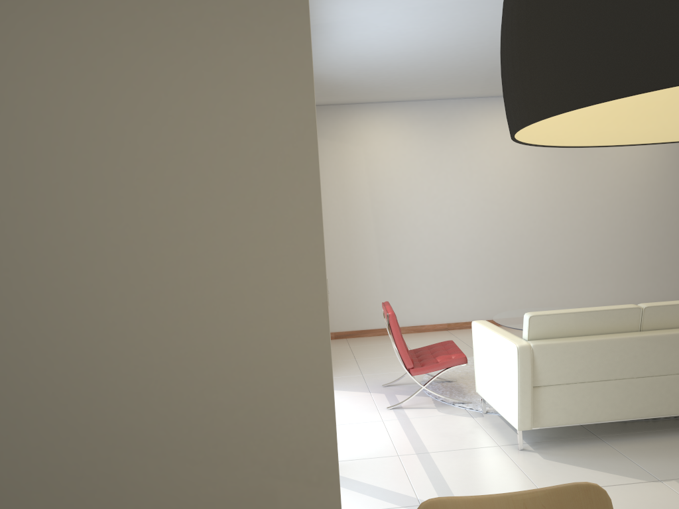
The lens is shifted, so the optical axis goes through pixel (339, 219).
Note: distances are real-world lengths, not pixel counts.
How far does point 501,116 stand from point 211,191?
6.78m

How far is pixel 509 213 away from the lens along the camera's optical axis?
26.8ft

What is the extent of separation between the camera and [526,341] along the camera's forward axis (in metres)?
3.85

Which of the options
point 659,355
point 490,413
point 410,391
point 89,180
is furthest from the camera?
point 410,391

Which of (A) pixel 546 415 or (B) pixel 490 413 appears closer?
(A) pixel 546 415

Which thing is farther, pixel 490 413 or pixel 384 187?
pixel 384 187

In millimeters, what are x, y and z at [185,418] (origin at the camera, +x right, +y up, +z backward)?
(-550, -712, -2103)

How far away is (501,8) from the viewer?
15.1 ft

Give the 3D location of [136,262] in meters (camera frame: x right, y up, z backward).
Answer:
(-0.72, -0.15, -2.09)

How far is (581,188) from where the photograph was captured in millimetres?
8255

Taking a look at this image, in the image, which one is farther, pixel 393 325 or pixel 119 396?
pixel 393 325

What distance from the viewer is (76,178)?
2.08 meters

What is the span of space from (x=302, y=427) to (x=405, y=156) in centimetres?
624

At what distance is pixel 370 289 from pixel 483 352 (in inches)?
142

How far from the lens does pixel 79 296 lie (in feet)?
6.81

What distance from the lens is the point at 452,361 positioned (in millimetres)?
4923

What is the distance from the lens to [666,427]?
4162 millimetres

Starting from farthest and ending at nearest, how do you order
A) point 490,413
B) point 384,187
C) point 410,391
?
point 384,187
point 410,391
point 490,413

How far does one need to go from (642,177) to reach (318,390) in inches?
302

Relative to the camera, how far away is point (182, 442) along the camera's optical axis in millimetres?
2100

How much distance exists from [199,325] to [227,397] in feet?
0.91

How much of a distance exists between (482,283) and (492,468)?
15.2 feet

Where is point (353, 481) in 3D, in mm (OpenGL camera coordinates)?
(88, -1614, -3619)
